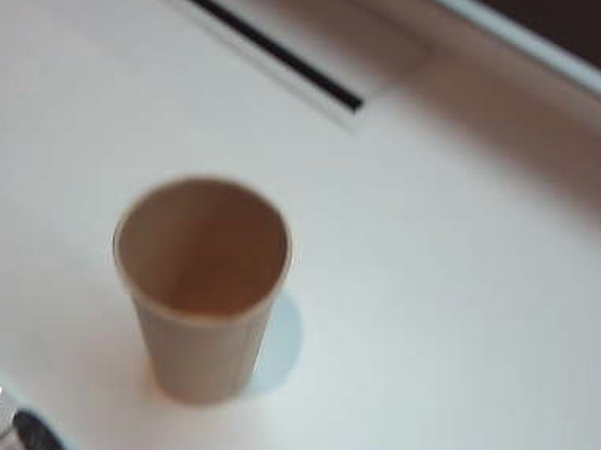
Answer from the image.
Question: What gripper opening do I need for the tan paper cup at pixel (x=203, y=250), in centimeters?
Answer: ~7 centimeters

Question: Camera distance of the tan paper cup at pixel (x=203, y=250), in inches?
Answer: ~14 inches

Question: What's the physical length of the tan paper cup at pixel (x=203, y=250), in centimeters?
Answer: ~10 centimeters

